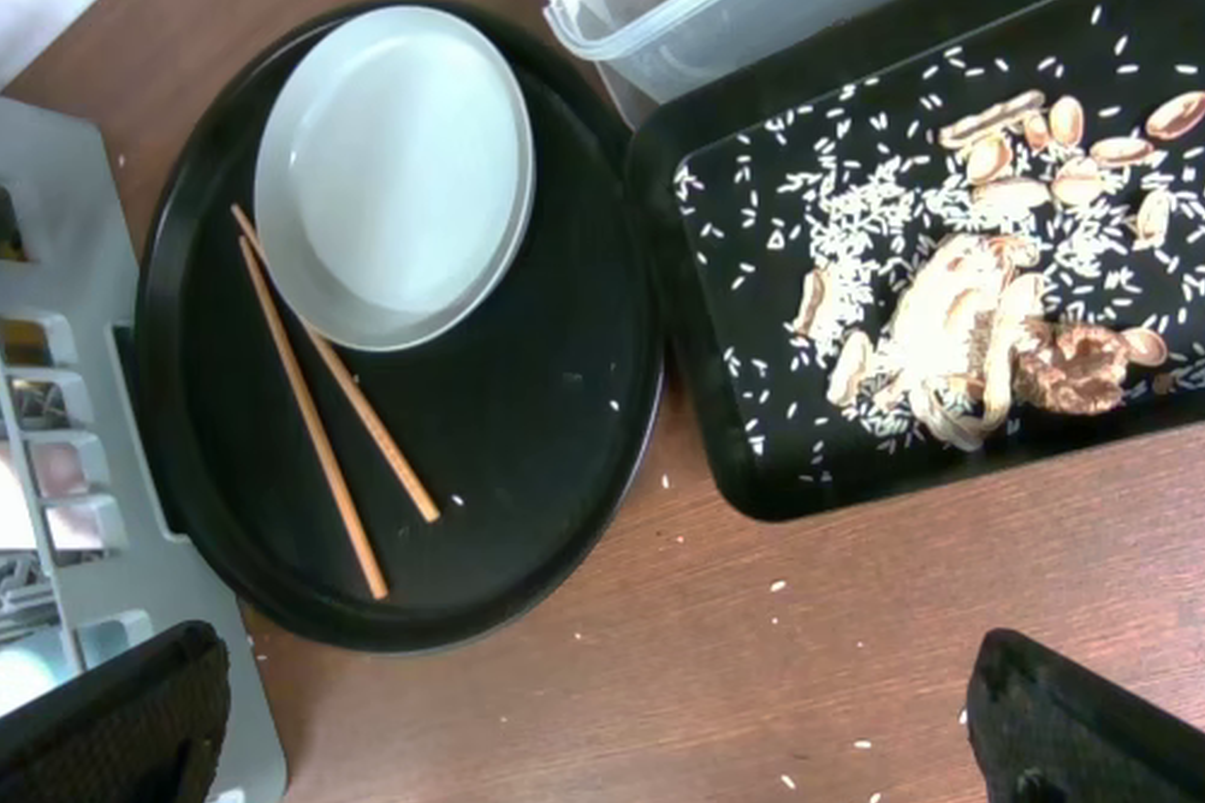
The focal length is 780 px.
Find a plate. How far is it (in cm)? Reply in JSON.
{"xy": [395, 150], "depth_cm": 44.6}
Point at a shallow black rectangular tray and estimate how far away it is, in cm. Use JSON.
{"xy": [1011, 10], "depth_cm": 32.0}
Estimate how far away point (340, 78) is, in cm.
45.4
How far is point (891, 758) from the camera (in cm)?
33.8
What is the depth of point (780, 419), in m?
0.356
